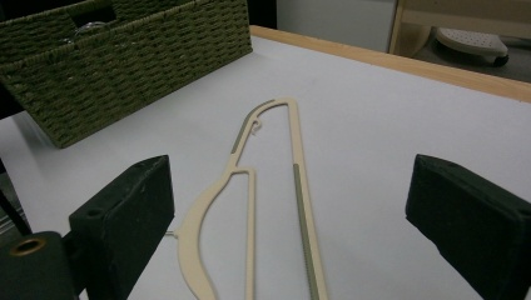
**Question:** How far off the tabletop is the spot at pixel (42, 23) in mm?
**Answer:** Its height is 102 millimeters.

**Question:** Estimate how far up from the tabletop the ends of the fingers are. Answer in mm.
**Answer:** The tips are 140 millimeters up.

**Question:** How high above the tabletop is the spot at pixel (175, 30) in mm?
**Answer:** It's 92 millimeters up.

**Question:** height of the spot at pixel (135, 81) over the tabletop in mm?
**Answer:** Its height is 44 millimeters.

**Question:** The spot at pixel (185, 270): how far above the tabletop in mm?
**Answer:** Its height is 0 millimeters.

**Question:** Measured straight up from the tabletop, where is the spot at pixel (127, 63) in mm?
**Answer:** Its height is 74 millimeters.

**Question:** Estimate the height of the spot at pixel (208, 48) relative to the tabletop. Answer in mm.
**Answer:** It's 44 millimeters up.

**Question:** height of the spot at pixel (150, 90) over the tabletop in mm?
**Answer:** Its height is 23 millimeters.

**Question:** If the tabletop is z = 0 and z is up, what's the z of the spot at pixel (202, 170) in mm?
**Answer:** Its height is 0 millimeters.

